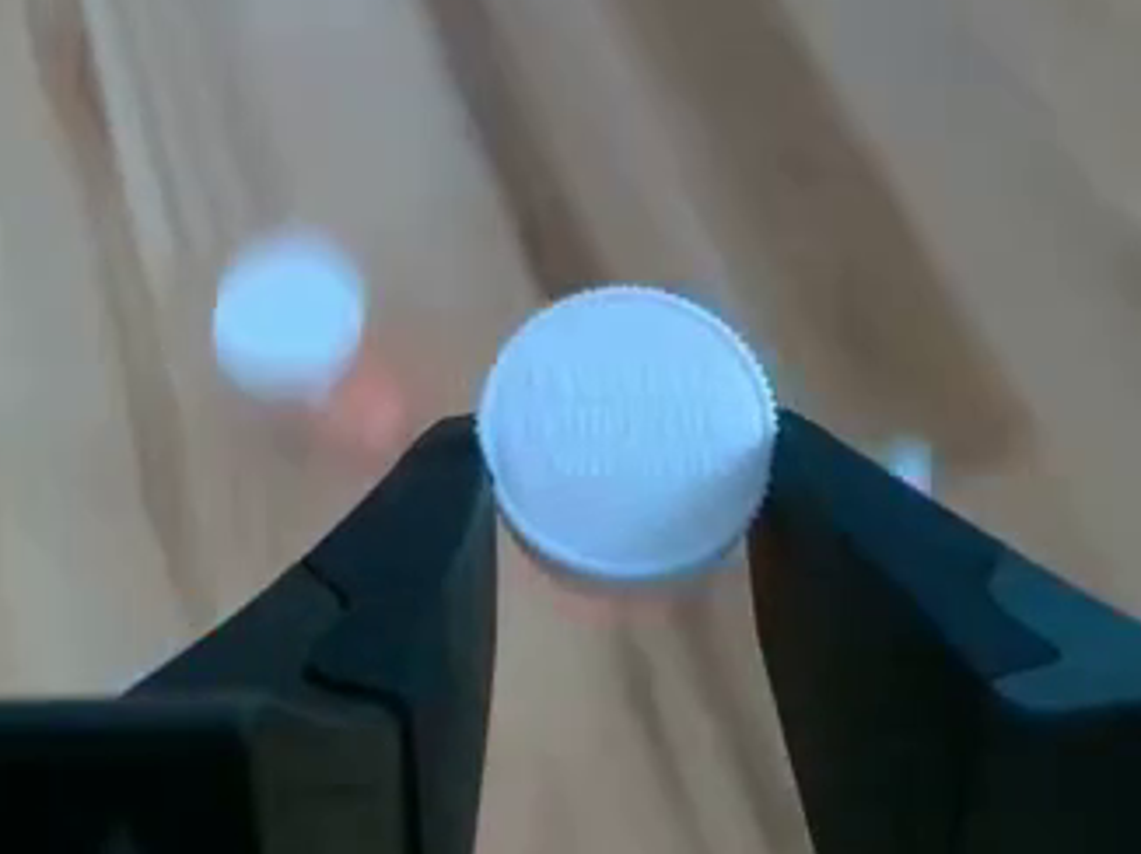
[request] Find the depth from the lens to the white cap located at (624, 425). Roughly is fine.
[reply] ~10 centimetres.
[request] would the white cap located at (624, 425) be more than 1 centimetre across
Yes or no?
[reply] Yes.
